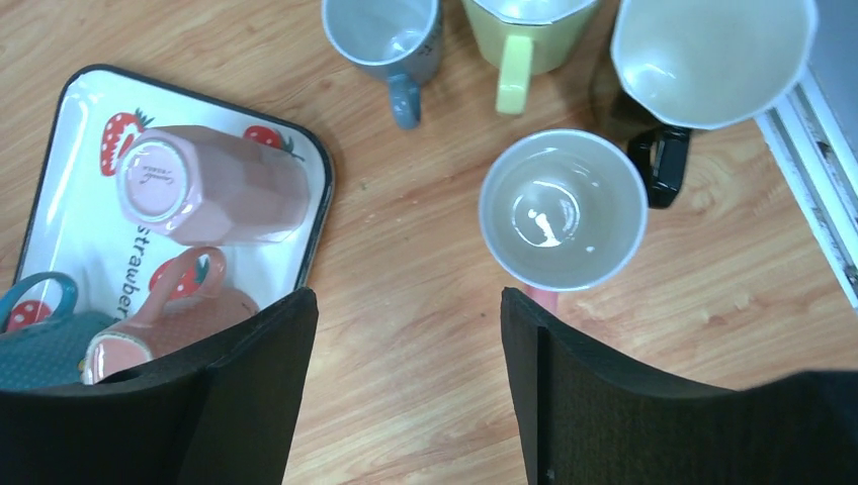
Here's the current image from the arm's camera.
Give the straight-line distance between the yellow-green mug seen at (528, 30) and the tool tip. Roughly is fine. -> 150 mm.
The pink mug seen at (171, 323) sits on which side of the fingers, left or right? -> Left.
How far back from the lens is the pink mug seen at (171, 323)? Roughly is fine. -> 284 mm.
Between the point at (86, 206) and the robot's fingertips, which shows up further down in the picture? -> The robot's fingertips.
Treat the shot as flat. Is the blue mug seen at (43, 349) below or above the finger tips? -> Below.
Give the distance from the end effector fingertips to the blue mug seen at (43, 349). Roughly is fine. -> 337 mm.
